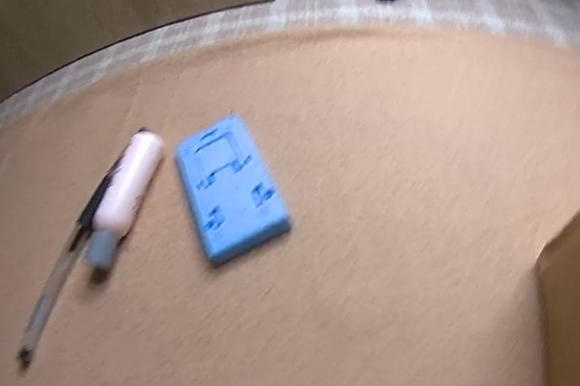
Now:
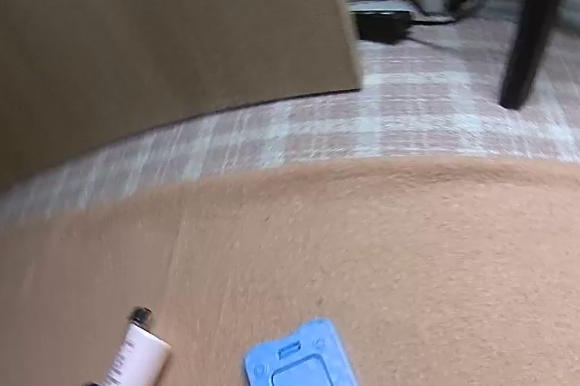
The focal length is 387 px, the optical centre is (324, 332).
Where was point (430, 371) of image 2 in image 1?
[306, 136]
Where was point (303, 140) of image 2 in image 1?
[229, 30]
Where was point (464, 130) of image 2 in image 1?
[345, 15]
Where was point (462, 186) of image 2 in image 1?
[336, 42]
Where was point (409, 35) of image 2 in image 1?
out of view
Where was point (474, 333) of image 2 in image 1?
[337, 114]
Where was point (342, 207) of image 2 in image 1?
[251, 61]
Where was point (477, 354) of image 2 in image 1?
[339, 124]
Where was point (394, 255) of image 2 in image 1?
[284, 81]
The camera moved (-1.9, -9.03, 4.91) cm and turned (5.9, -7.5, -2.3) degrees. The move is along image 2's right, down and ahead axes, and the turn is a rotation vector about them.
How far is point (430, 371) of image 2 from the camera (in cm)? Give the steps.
In image 1: (306, 136)
Lens distortion: too large to triangulate
Depth ≈ 12.9 cm
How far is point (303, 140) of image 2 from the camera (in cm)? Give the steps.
In image 1: (229, 30)
Lens distortion: too large to triangulate
Depth ≈ 17.8 cm
